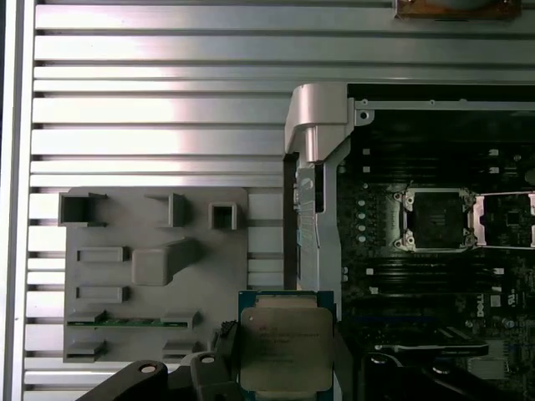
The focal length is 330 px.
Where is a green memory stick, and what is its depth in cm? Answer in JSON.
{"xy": [135, 322], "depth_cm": 38.1}
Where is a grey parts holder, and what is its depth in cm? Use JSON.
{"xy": [155, 276], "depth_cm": 25.7}
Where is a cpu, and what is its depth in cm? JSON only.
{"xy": [285, 347], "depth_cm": 15.1}
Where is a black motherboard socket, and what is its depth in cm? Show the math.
Position in the image: (435, 218)
Edge pixels: (436, 191), (436, 247)
Apparent size = 247 - 191 = 56 px
True size: about 6.5 cm
Depth = focal length * true size / apparent size = 330 * 6.5 / 56 = 38.3 cm
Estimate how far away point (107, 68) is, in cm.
41.3
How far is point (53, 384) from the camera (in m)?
0.40
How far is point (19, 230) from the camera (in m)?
0.40
